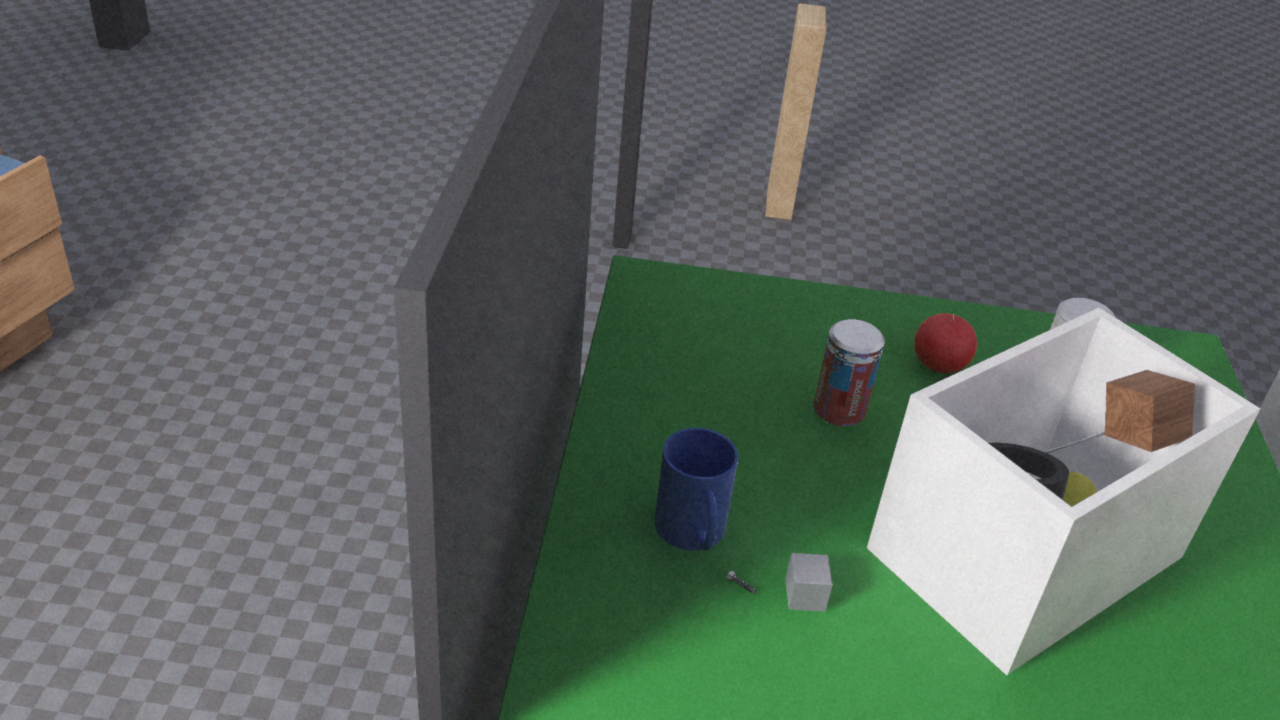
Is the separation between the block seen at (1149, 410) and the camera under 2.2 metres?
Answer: Yep.
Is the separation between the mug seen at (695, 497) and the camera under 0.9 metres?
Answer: Nope.
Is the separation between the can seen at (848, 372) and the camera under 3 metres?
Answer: Yep.
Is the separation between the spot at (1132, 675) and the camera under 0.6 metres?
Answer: Nope.
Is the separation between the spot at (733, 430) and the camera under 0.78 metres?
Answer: Nope.
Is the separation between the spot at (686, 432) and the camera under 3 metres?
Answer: Yep.
